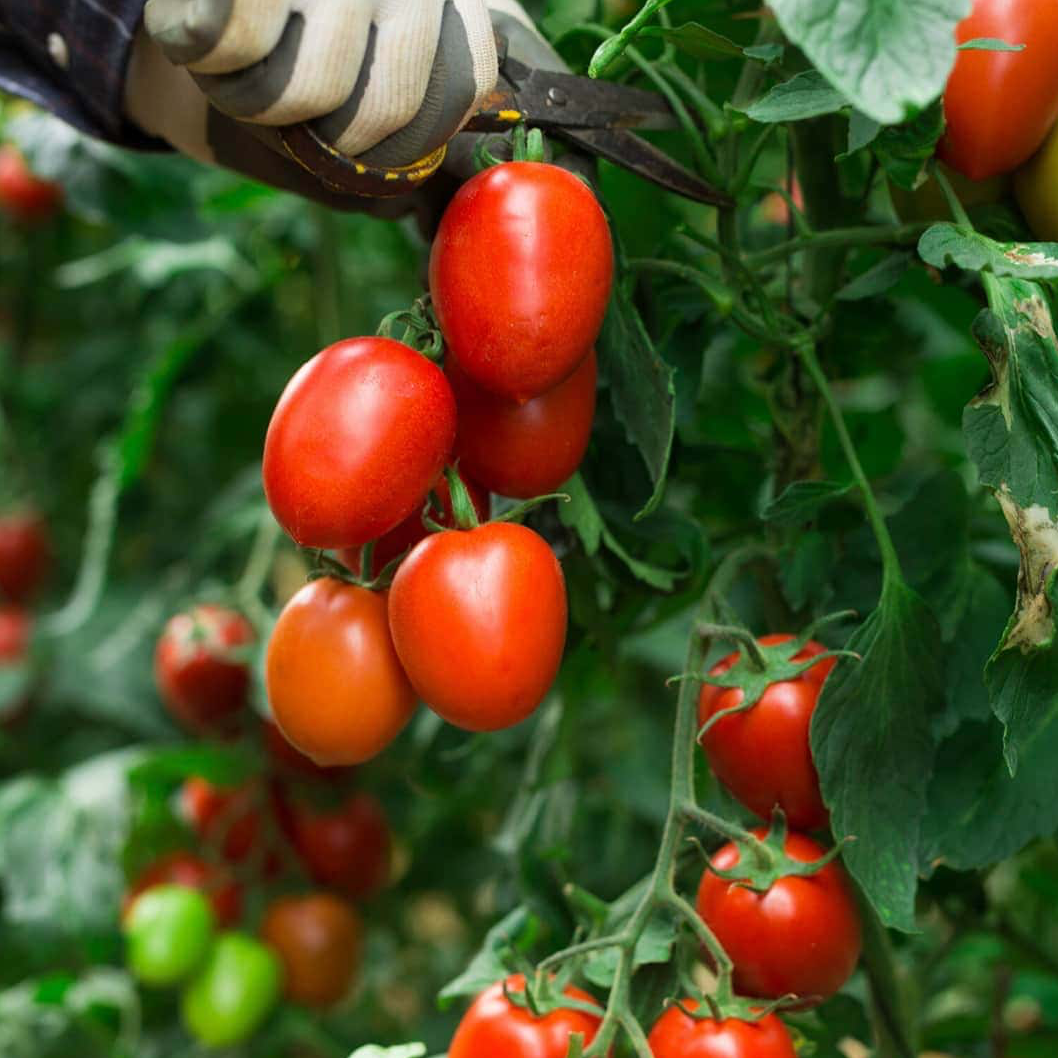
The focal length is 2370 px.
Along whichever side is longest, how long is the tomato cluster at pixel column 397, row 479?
My estimate is 189mm.
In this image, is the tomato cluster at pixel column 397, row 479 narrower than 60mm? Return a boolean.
false
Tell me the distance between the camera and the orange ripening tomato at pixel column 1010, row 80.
It's 719mm away.
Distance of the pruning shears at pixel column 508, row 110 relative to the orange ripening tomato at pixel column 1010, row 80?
approx 153mm
